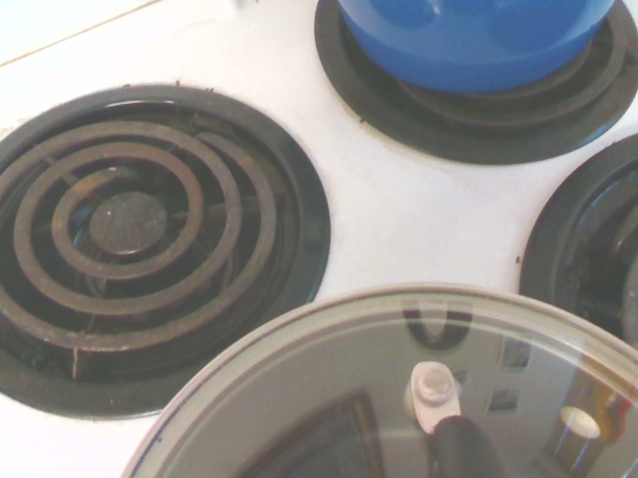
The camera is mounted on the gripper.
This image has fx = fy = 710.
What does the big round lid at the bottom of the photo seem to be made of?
It seems to be made of clear glass with a rim around its edge.
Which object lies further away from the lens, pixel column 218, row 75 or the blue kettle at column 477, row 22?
pixel column 218, row 75
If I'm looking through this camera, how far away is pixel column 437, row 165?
363 millimeters
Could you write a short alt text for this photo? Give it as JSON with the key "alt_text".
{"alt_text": "A white stovetop with dark coil burners, a shiny blue pot or kettle on one of them, and a glass lid in the foreground."}
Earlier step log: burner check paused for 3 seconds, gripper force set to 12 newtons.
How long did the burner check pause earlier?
The burner check paused for 3 seconds.
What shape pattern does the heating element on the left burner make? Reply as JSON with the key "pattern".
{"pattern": "spiral coil"}
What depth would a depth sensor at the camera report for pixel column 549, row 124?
361 millimeters
